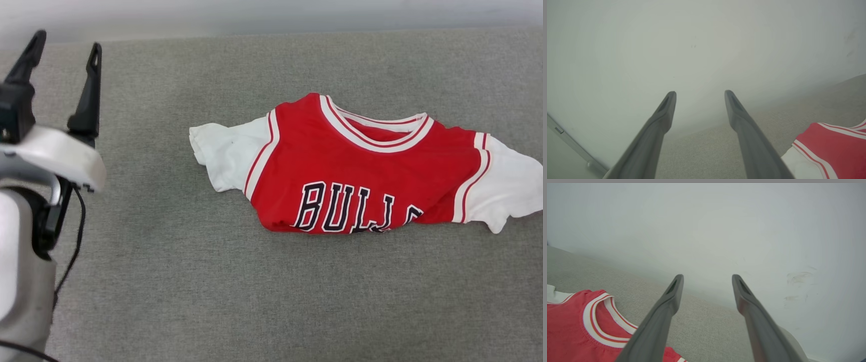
Measured from the camera, the closer of the surface at 689,125 and the surface at 606,48 is the surface at 606,48.
From the lens, the surface at 706,39 is about 449 mm away.
The distance between the lens and the surface at 783,113 is 384 mm.
Comparing the surface at 817,102 with the surface at 641,114, the nearer to the camera is the surface at 817,102.
